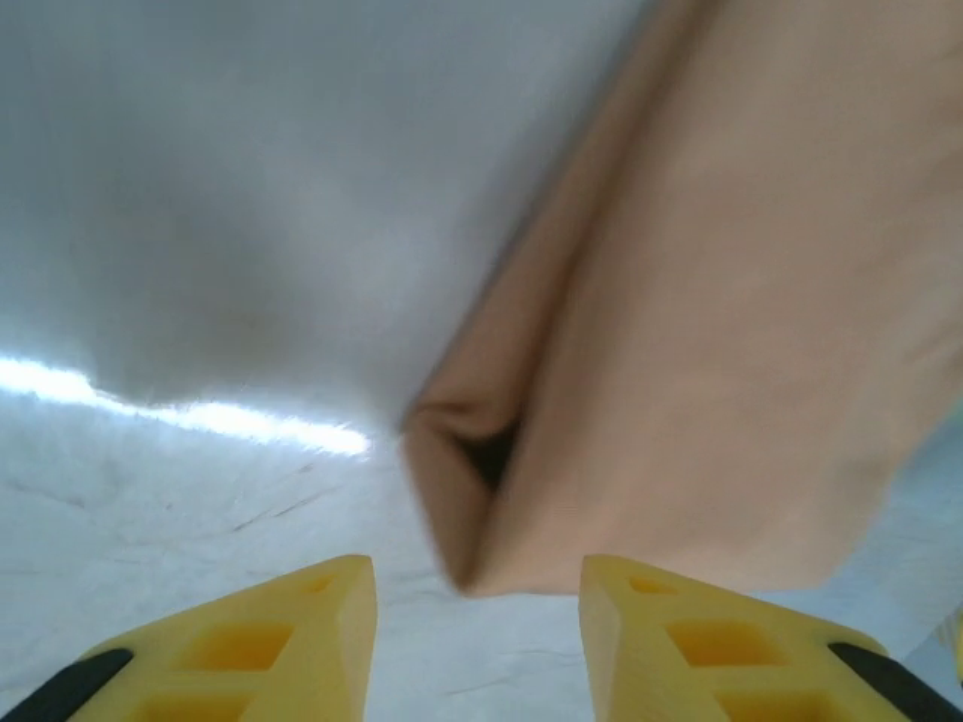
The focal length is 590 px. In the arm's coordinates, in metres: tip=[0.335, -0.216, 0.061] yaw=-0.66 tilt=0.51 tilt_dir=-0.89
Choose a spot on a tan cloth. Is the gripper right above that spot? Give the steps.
Tan cloth: pixel (716, 334)
Where the gripper would land: (382, 440)
Offset right in the picture: about 0.091 m
Offset up in the picture: about 0.004 m
Picture right, in the arm's axes = (cos(yaw), sin(yaw)) = (cos(-0.66), sin(-0.66)) = (0.790, -0.613)
Picture up, in the arm's axes = (-sin(yaw), cos(yaw)) = (0.613, 0.790)
Move = offset right * picture right + offset up * picture up = 0.091 * (0.790, -0.613) + 0.004 * (0.613, 0.790) = (0.074, -0.053) m
New position = tip + move = (0.335, -0.216) + (0.074, -0.053) = (0.409, -0.269) m
Length of the move = sqrt(0.074^2 + (-0.053)^2) = 0.091 m
Lined up (within 0.02 m)? 0.091 >= 0.02, so no
